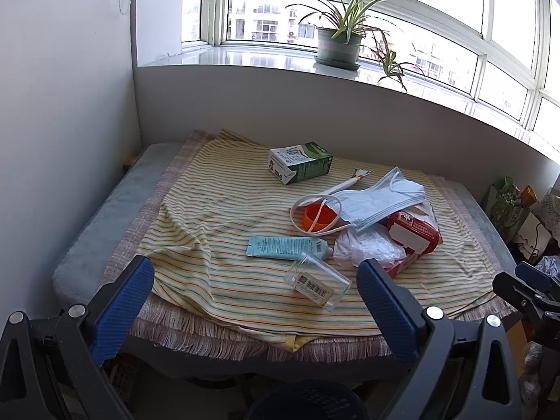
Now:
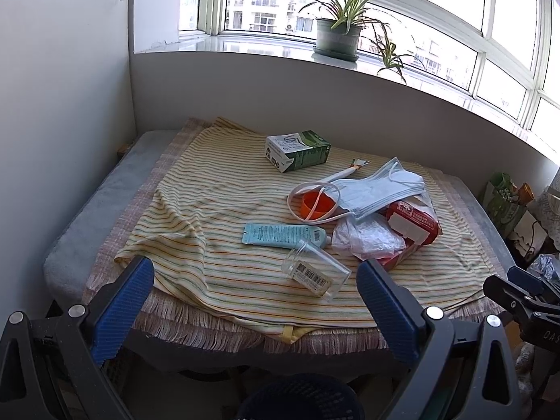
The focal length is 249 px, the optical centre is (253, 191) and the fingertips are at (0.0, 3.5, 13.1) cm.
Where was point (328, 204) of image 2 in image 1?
[330, 215]
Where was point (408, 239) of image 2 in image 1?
[409, 249]
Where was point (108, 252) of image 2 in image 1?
[116, 265]
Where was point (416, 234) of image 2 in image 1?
[416, 244]
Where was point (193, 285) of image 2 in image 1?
[199, 296]
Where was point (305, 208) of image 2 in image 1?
[308, 221]
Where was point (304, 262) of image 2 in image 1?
[306, 273]
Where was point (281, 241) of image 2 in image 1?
[284, 253]
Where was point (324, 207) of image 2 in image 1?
[326, 219]
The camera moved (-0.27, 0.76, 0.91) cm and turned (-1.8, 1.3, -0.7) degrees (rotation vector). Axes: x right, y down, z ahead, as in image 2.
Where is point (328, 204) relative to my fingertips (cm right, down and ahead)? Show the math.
In image 1: (330, 215)
Lens distortion: small
Without the rotation = (330, 215) rotated by (1.8, -1.3, 0.7) degrees = (323, 208)
Parallax in x = 323 − 328 = -5 px, too small to triangulate
Depth by eye ≈ 31.9 cm
Right of the camera ≈ 10.0 cm
Down from the camera ≈ 1.7 cm
Offset = (right, down, depth) − fingertips = (10.0, 1.7, 31.9) − (0.0, 3.5, 13.1) = (10.0, -1.8, 18.8) cm
Would closing now pinch that exact spot? no
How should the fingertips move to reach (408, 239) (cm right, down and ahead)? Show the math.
In image 1: (409, 249)
Lens distortion: too large to triangulate
Depth by eye ≈ 27.0 cm
Right of the camera ≈ 20.0 cm
Down from the camera ≈ 6.2 cm
Offset = (right, down, depth) − fingertips = (20.0, 6.2, 27.0) − (0.0, 3.5, 13.1) = (20.0, 2.7, 13.9) cm
Would closing now pinch that exact spot? no
